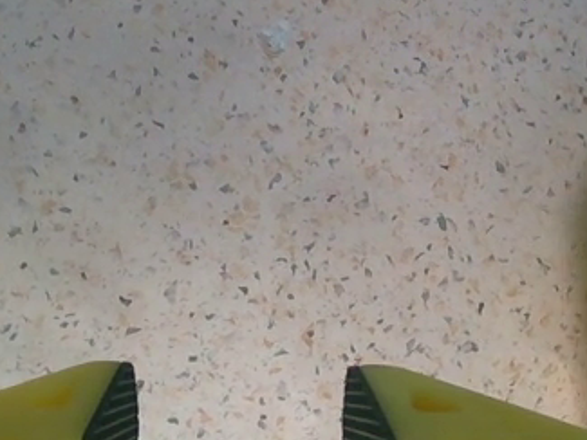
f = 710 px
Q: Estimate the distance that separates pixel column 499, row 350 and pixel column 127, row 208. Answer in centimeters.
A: 12
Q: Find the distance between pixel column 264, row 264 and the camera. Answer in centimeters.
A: 19
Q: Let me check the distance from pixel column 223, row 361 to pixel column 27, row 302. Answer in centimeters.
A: 5
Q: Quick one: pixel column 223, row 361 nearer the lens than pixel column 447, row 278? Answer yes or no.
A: Yes.
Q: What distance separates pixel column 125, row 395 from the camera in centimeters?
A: 9
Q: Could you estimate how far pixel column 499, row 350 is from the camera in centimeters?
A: 22
